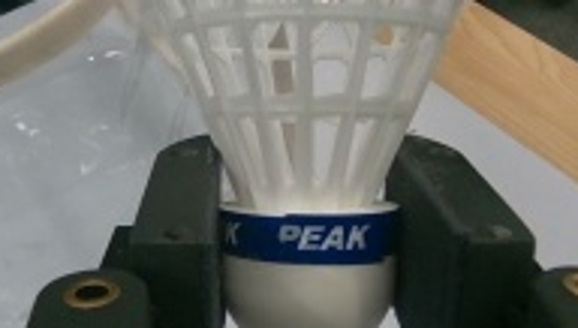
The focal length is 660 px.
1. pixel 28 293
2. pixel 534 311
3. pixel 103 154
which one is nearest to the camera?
pixel 534 311

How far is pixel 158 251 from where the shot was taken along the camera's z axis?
77 millimetres

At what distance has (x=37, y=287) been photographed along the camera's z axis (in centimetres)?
33.9

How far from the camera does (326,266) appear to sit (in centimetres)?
8.9

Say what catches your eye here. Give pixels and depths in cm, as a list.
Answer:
- shuttlecock (308, 70): 8.7 cm

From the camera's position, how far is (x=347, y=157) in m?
0.092

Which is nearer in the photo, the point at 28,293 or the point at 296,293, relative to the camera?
the point at 296,293

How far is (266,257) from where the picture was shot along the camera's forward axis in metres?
0.090

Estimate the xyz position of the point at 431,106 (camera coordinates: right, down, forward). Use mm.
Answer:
(86, -34, 404)

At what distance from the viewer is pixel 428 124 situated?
39.5cm

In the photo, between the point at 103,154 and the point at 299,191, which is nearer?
the point at 299,191

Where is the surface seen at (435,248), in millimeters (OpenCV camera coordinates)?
(19, 11, 85)

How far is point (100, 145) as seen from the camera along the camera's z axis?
1.332ft

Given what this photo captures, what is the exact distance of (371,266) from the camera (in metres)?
0.092

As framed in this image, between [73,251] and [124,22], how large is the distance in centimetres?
19.0

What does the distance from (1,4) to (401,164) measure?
41.4 cm

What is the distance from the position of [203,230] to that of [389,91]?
0.106ft
